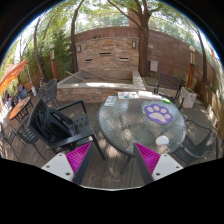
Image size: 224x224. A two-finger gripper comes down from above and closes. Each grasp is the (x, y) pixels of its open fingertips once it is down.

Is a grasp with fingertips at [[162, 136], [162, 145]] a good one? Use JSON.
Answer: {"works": true}

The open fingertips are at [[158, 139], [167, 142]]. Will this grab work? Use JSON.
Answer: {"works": false, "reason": "too_narrow"}

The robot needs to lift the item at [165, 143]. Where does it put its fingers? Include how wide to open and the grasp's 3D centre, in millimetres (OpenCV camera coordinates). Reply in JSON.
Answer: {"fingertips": [[161, 135], [165, 146]], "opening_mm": 89, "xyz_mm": [325, 184, 457]}

